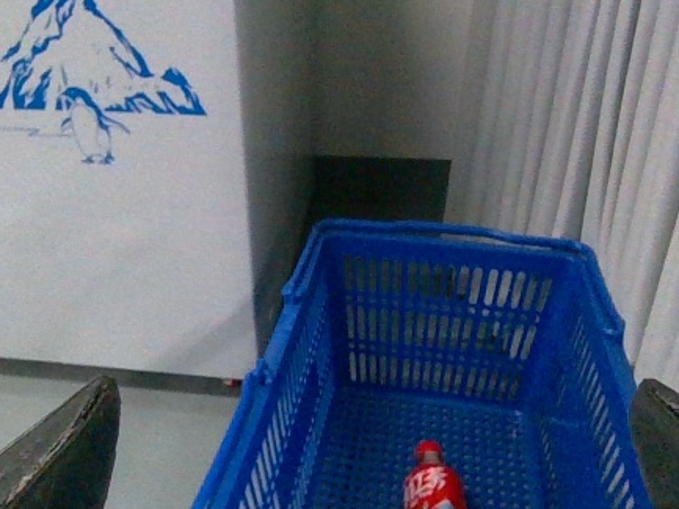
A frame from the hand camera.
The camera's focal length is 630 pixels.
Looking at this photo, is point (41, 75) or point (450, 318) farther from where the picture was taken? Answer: Farther: point (450, 318)
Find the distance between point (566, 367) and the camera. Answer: Maybe 66.1 centimeters.
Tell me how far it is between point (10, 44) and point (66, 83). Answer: ~6.0 centimeters
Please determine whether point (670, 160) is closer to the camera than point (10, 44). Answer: yes
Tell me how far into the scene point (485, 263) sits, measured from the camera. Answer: Approximately 69.6 centimeters.
